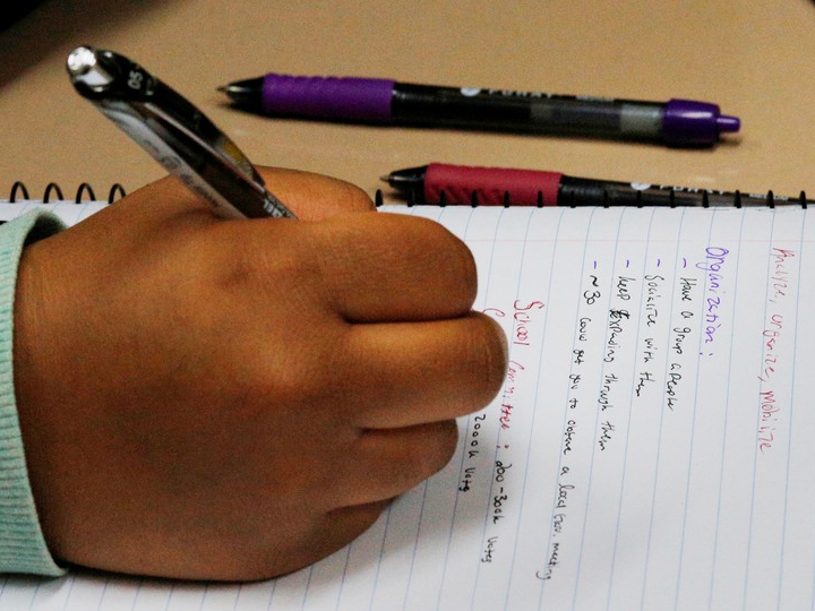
How wide is the purple rubber grip near (329,97) from the gripper's point of view (mm)? Digits only.
12
How much jaw opening does the pink rubber grip near (489,186) require (mm)? Digits only.
10
Tell me the width of the silver and black pen near (172,132) in the real world. Answer in mm. Digits only.
12
Quick check: width of the purple gel pen near (479,110) (mm)? Digits only.
11
Distance from camera: which is greater, the silver and black pen near (172,132) or the purple gel pen near (479,110)?
purple gel pen
If I set the purple gel pen near (479,110) beside the purple rubber grip near (329,97), which one is bigger?
purple gel pen
Guess the length of the pink rubber grip near (489,186). Answer in mm. Digits only.
36
